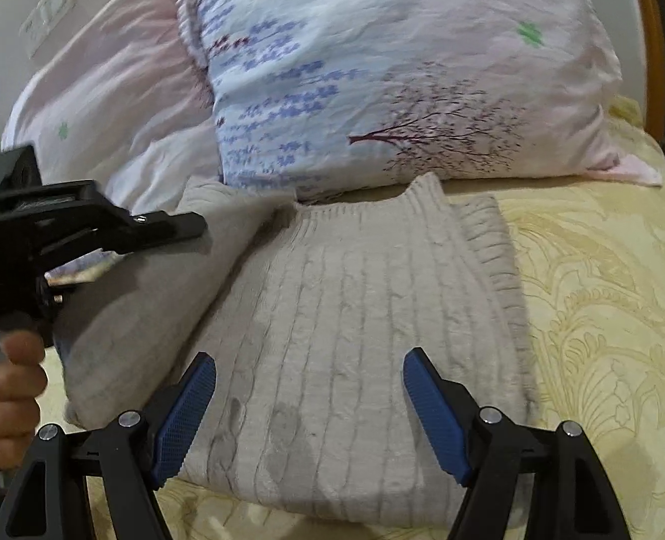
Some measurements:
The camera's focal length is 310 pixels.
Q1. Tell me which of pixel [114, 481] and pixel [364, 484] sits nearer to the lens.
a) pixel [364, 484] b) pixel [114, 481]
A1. b)

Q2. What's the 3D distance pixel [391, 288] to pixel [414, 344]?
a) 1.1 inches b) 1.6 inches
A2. b)

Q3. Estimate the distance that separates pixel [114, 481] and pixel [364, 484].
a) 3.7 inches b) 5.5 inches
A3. a)

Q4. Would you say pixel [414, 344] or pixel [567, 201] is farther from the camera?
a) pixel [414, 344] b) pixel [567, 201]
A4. b)

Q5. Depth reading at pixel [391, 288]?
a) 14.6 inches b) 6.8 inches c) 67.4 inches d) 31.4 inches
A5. b)

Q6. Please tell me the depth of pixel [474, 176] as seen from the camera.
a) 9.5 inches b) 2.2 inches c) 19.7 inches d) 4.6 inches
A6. a)

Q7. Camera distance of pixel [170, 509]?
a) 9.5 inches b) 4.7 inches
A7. b)

